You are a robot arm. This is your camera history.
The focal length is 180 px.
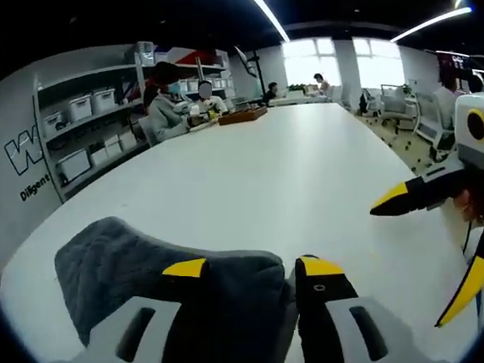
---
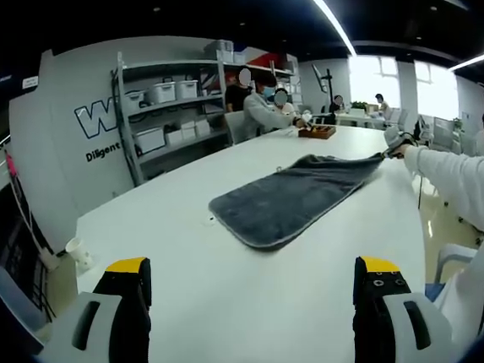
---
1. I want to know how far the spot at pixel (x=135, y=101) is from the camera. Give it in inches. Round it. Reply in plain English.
The depth is 66 in.
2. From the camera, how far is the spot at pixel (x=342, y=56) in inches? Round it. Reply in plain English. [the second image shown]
Its depth is about 168 in.
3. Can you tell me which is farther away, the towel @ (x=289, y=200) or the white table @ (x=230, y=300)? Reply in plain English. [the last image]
Farther: the towel
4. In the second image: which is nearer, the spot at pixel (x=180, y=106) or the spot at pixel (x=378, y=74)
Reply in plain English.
The spot at pixel (x=180, y=106), I think.
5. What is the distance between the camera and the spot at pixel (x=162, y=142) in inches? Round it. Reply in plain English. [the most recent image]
The depth is 88 in.
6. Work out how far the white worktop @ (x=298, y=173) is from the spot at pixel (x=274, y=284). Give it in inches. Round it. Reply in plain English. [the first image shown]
About 10 in.
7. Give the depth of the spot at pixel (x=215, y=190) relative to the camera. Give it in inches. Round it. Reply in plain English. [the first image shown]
I'd estimate 13 in.
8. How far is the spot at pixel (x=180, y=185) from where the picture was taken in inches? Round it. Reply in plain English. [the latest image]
I'd estimate 31 in.
